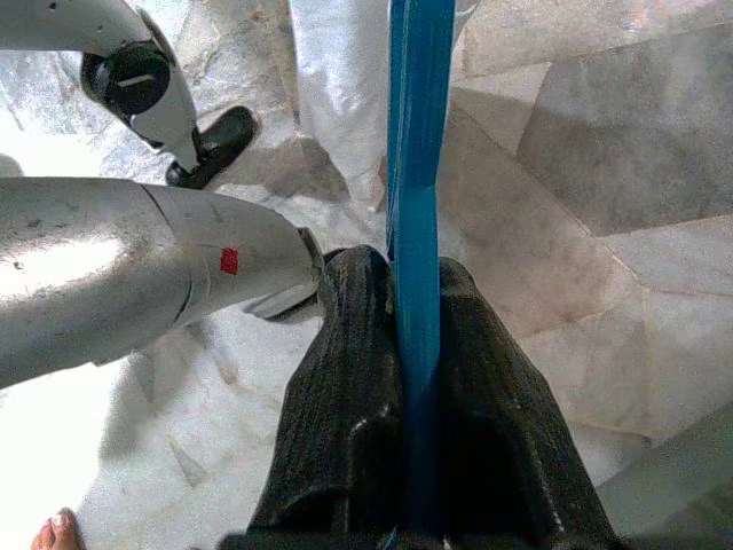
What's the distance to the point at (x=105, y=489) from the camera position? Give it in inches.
32.4 inches
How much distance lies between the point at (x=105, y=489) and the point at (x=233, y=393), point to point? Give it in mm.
306 millimeters
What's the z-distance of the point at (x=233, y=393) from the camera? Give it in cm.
78.1 centimeters
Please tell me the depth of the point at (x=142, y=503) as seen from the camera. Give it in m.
0.811 meters
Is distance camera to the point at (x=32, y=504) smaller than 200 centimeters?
yes
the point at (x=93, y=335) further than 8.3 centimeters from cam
yes
